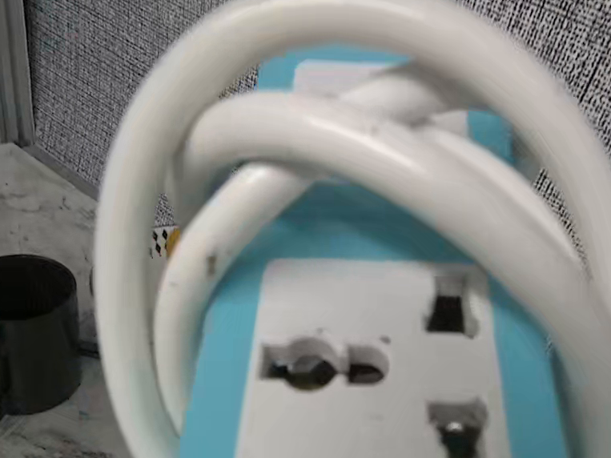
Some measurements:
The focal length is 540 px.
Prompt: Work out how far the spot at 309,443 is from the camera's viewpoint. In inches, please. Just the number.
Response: 2.6

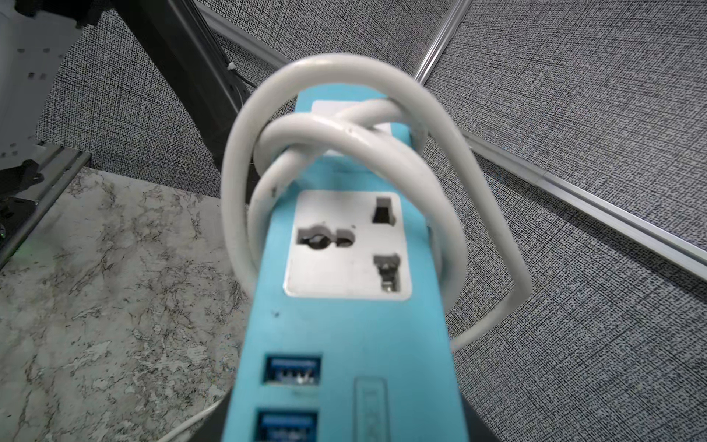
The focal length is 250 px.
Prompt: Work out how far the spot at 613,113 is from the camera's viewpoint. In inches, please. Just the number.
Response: 17.5

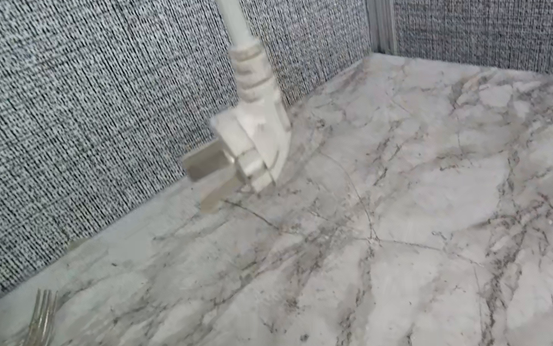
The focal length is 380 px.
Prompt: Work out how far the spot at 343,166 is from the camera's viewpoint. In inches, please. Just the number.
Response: 16.2

